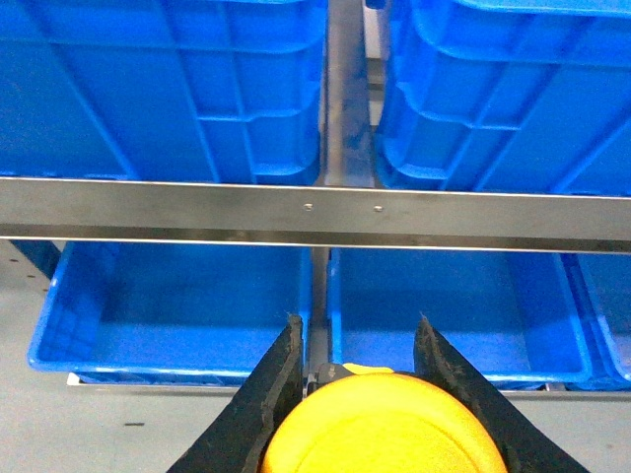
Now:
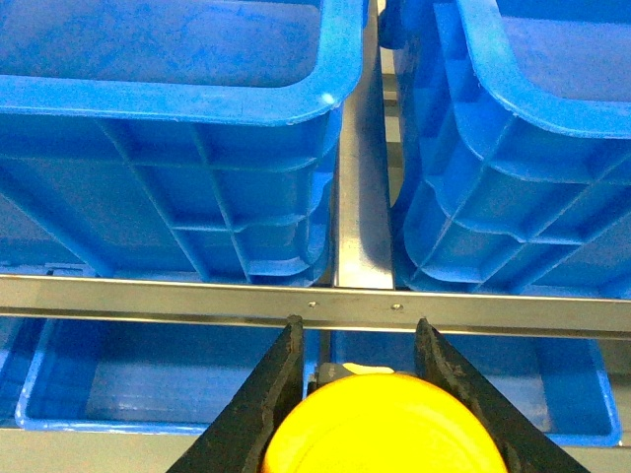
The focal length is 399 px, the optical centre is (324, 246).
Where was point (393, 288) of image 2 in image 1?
[375, 186]
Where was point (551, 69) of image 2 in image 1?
hidden
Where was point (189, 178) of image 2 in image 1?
[213, 62]
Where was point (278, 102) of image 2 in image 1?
out of view
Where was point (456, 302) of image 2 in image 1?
[428, 201]
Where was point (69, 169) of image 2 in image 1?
[122, 54]
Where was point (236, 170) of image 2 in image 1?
[249, 54]
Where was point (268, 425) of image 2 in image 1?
on the gripper
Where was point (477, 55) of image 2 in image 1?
out of view
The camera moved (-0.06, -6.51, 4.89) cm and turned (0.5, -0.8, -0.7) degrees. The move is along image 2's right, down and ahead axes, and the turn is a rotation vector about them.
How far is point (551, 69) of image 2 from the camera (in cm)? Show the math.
Match in image 1: hidden, so can't triangulate
Depth by eye ≈ 37.9 cm
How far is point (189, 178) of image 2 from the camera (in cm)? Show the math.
Match in image 1: (213, 62)
Lens distortion: small
Without the rotation = (213, 62) rotated by (-0.5, 0.8, 0.7) degrees = (222, 66)
Disparity in y = 66 − 178 = -112 px
Pixels from centre = 66 − 246 = -180 px
Depth = (focal length × move down − pixels from centre × move ahead) / disparity = (399 × (-6.51) − (-180) × 4.89) / (-112) = (-2597.49 − (-880.2)) / (-112) = -1717.29 / (-112) = 15.3 cm
